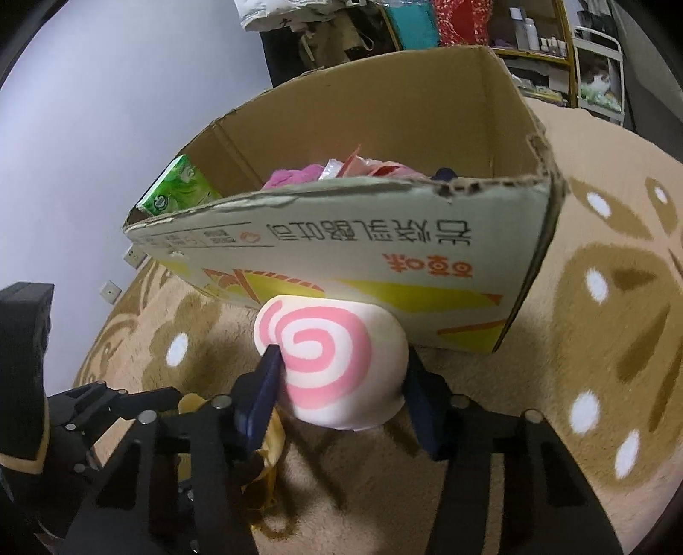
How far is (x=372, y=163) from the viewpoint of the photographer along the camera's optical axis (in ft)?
0.38

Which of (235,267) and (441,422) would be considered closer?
(441,422)

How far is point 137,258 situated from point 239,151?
1037mm

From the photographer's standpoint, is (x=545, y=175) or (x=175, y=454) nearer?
(x=545, y=175)

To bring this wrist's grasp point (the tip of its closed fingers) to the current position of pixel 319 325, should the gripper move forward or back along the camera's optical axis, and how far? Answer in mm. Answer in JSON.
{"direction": "back", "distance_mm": 23}

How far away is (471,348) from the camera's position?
0.385ft

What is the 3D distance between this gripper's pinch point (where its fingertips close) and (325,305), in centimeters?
3.3

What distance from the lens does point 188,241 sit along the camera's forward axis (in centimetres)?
10.8

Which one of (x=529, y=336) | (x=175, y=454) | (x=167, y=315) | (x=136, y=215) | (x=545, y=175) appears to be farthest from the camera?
(x=167, y=315)

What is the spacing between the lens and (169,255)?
144mm

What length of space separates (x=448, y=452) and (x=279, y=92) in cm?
24.1

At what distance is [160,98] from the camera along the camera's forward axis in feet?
2.28

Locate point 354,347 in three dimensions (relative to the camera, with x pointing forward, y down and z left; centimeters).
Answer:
(9.4, 2.3, -0.5)

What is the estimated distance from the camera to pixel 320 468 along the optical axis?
11.8cm

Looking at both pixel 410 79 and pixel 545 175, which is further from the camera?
pixel 410 79

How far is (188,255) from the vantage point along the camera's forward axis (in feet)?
0.43

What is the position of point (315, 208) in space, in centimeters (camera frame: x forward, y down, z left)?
(6.1, -1.8, 0.6)

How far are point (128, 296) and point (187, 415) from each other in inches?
16.71

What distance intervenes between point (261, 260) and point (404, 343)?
0.06m

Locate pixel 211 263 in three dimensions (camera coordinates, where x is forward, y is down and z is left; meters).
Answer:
(0.128, -0.010, 0.069)

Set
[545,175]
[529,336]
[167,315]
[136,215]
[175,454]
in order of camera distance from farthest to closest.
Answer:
1. [167,315]
2. [136,215]
3. [529,336]
4. [175,454]
5. [545,175]

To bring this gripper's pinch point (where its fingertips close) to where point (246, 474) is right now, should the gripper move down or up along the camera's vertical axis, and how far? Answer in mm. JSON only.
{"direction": "down", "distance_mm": 62}

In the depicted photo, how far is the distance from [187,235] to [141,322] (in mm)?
253

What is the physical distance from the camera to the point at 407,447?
0.363 feet

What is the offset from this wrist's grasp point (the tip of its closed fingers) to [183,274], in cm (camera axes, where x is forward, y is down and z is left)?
(5.1, -4.3, 12.5)

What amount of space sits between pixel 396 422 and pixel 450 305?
0.07 metres

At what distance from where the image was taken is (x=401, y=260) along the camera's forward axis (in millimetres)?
71
